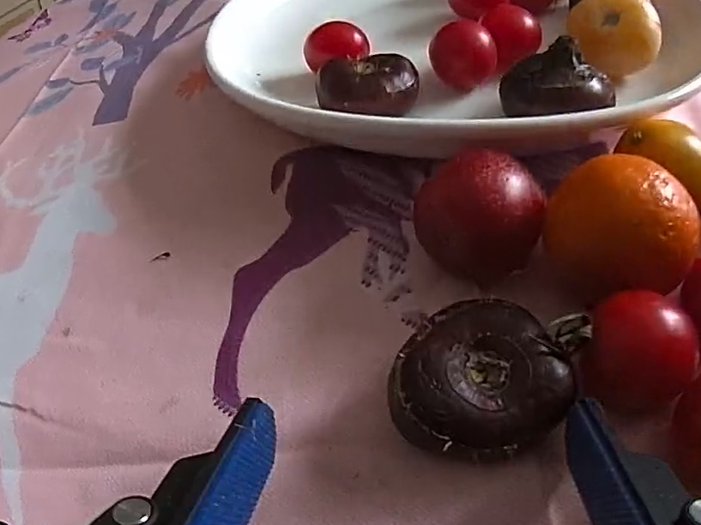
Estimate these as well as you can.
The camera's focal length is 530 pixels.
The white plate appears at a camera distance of 0.241 m.
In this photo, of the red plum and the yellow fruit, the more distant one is the yellow fruit.
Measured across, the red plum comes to 0.037 m.
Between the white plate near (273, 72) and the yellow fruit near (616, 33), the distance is 0.162 m.
